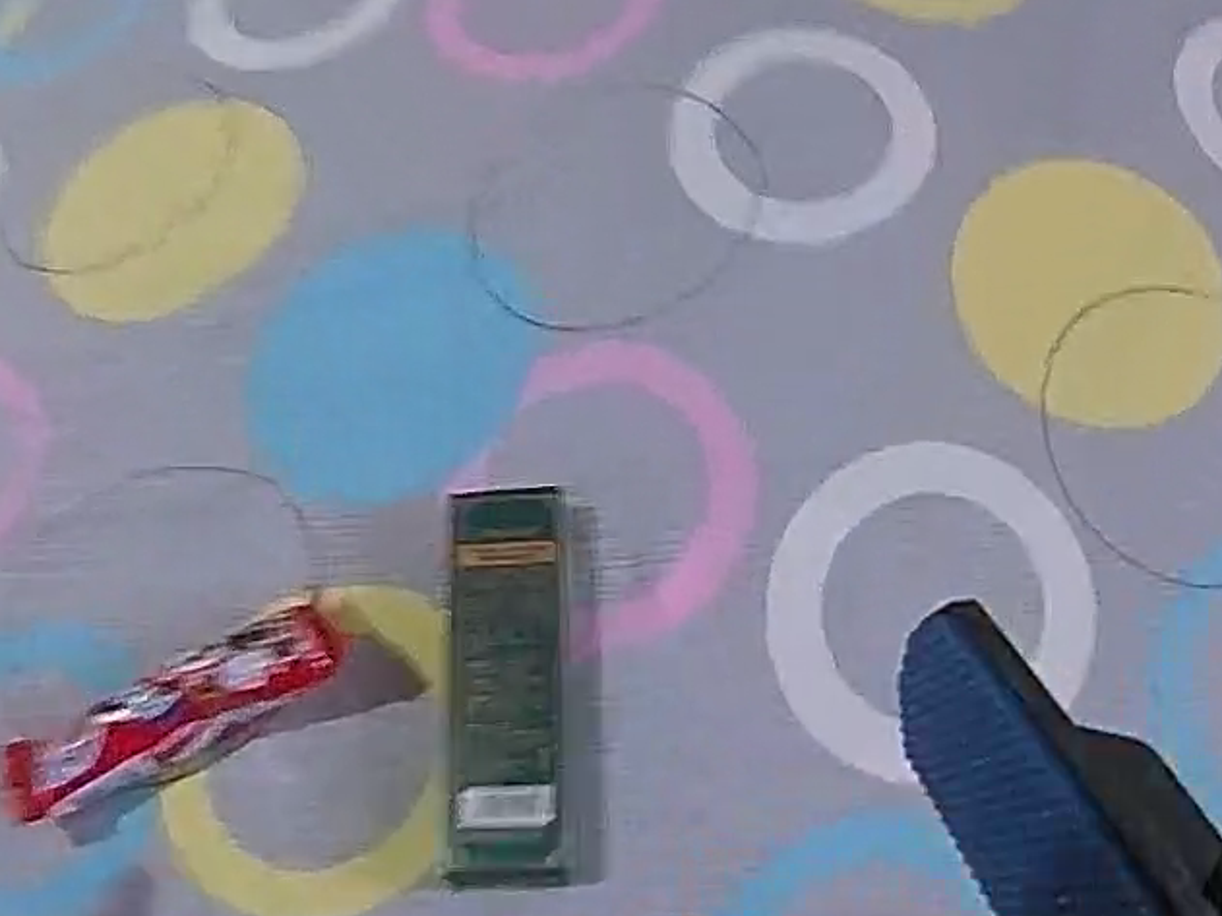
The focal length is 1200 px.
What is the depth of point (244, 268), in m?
0.444
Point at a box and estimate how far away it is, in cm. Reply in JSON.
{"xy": [516, 686], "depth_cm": 32.3}
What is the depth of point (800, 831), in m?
0.299
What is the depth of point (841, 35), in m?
0.463
